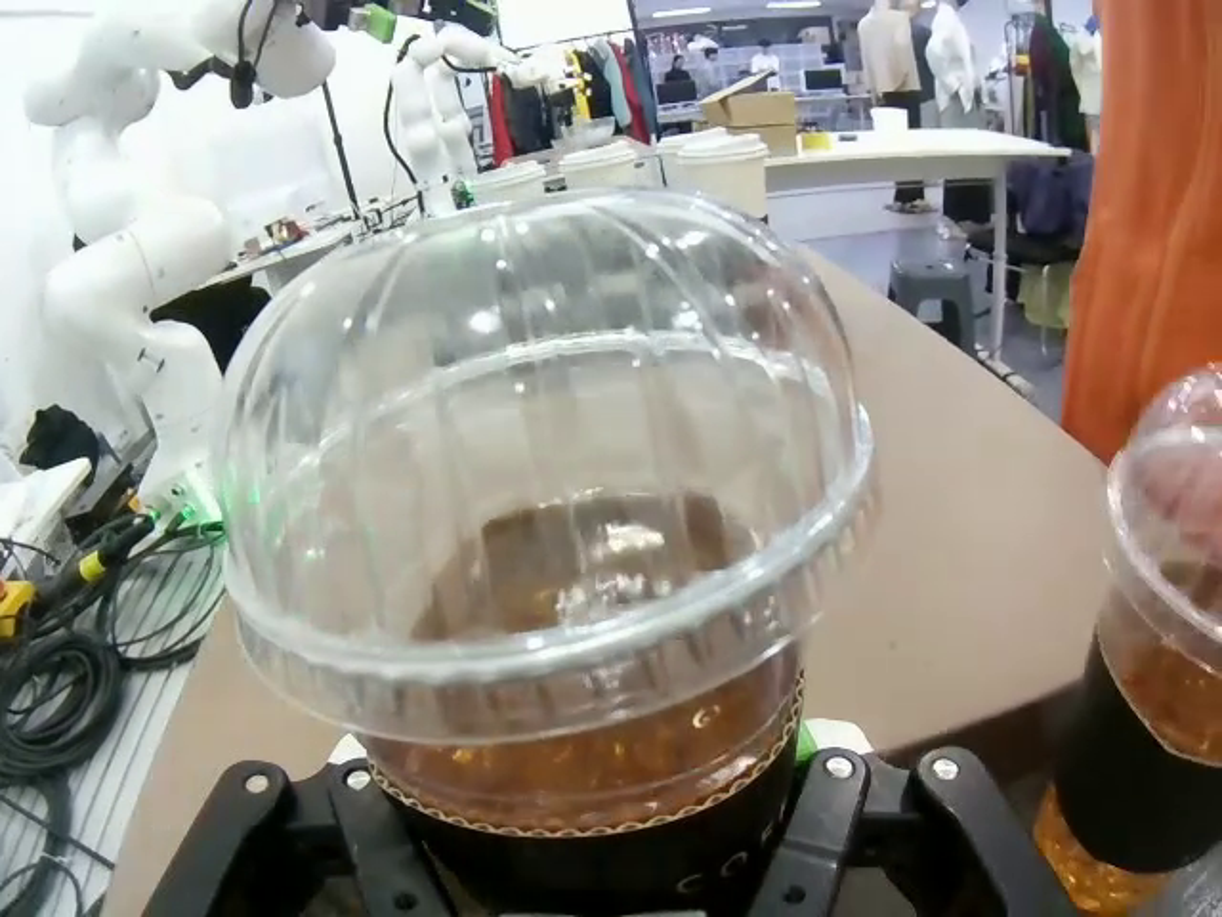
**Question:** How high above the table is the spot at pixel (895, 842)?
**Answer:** 15 centimetres

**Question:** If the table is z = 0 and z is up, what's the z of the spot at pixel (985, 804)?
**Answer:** 15 centimetres

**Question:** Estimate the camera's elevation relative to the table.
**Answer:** 25 centimetres

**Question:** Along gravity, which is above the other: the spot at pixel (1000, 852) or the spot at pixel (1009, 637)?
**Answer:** the spot at pixel (1000, 852)

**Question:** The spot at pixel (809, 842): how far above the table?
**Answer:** 16 centimetres

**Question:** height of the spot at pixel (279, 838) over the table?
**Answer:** 16 centimetres

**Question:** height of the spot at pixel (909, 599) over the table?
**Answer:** 0 centimetres

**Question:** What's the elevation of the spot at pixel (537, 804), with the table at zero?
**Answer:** 17 centimetres

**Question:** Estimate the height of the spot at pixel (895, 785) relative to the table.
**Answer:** 15 centimetres

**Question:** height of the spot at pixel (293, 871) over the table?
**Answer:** 16 centimetres

